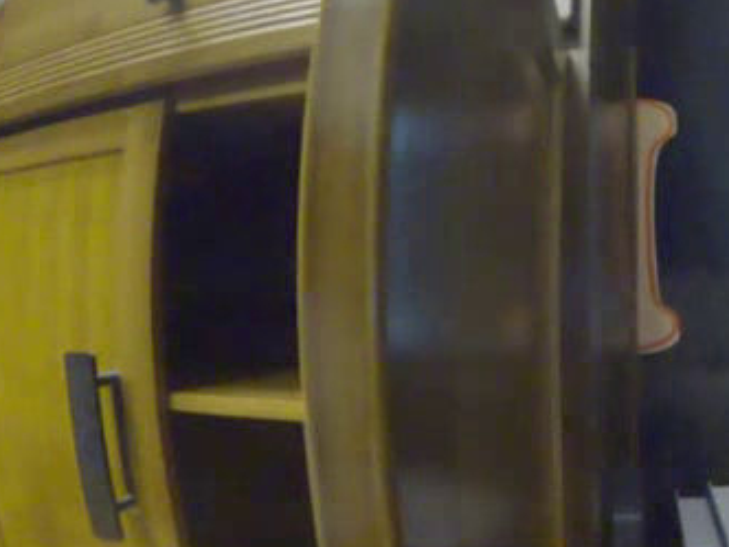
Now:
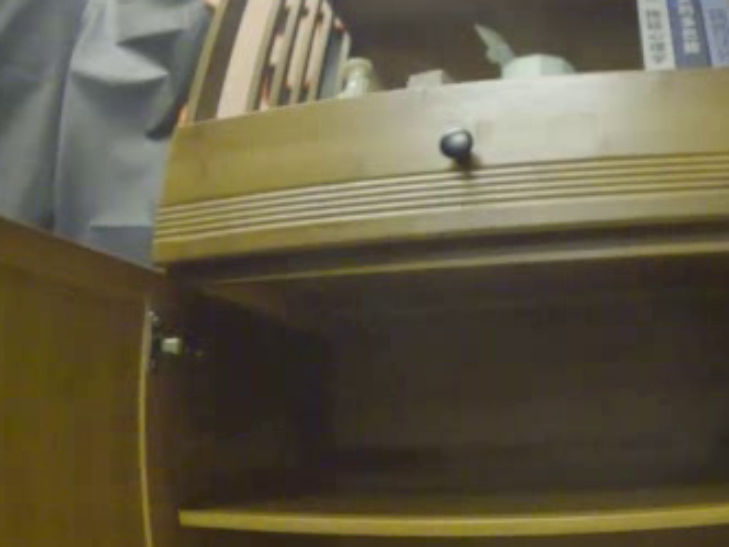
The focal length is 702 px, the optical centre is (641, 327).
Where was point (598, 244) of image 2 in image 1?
[279, 87]
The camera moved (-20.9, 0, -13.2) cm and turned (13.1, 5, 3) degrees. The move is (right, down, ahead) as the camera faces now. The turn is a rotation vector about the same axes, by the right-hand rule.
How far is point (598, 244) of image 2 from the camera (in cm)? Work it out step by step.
Same point in image 1: (279, 87)
Lens distortion: too large to triangulate
Depth by eye: about 47.3 cm
